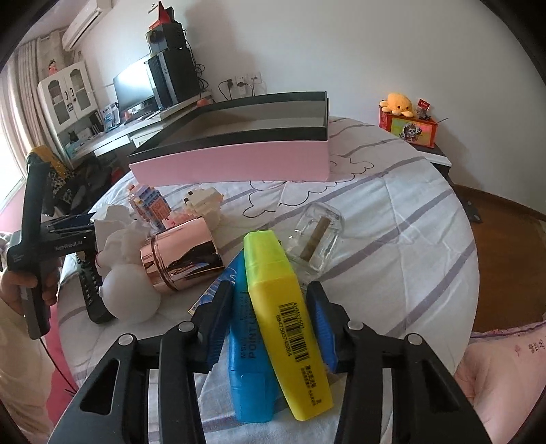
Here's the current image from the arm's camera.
Operator: Distance from camera to the spot at pixel (103, 136) minus distance to the spot at pixel (198, 158): what is it? Use centimetres.
Robot: 106.6 cm
Operator: Checking: how far is the spot at pixel (284, 314) from my camera right now? Use centimetres.
Robot: 9.1 cm
Operator: Along the viewing direction, how far away is the spot at pixel (110, 231)? Use centimetres.
Robot: 14.1 cm
Operator: How far from the camera would you say the spot at pixel (269, 264) is? Use centimetres.
Robot: 10.5 cm
Operator: What depth would a depth sensor at the camera report for the spot at pixel (335, 361)? Use centimetres.
Robot: 6.3 cm
